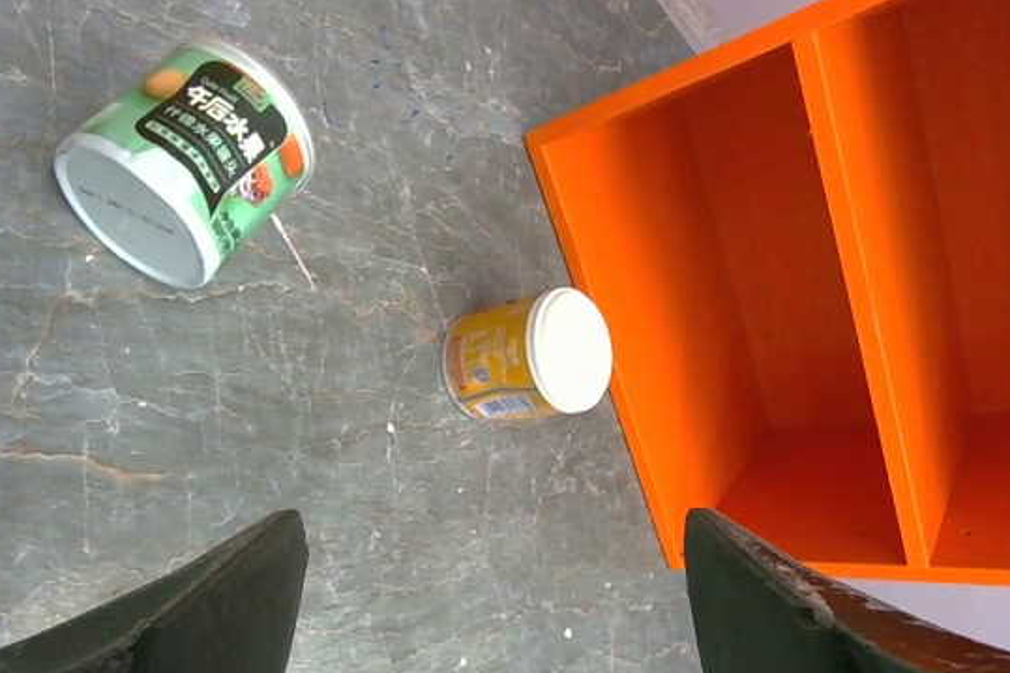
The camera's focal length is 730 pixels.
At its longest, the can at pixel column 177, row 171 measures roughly 0.093 meters.
